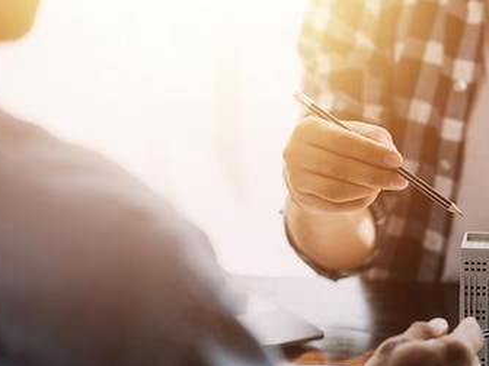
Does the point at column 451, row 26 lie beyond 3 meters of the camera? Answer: no
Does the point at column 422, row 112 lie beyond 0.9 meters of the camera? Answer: yes
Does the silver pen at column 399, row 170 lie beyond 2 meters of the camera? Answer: no
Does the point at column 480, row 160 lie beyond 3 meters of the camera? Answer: no
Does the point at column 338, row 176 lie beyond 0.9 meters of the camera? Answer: yes
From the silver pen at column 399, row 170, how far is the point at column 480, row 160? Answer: 42.0 centimeters
